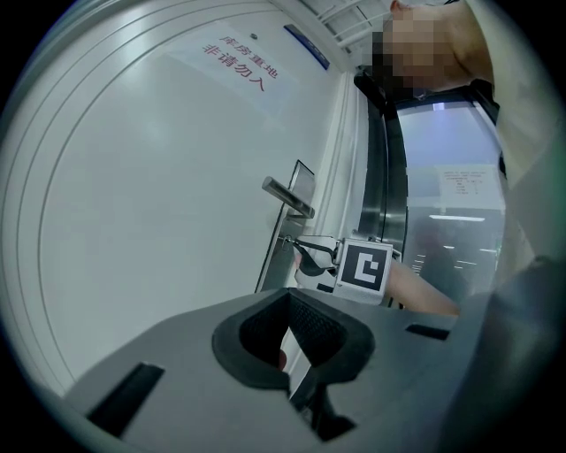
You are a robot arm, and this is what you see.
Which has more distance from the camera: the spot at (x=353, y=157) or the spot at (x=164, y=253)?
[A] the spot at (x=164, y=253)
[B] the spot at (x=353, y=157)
[B] the spot at (x=353, y=157)

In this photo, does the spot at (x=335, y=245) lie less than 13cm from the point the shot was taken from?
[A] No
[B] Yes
[A] No

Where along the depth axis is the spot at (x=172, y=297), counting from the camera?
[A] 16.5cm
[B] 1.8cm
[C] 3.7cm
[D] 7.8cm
[A] 16.5cm

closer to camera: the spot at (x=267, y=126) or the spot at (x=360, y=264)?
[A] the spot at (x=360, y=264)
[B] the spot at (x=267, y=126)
[A] the spot at (x=360, y=264)

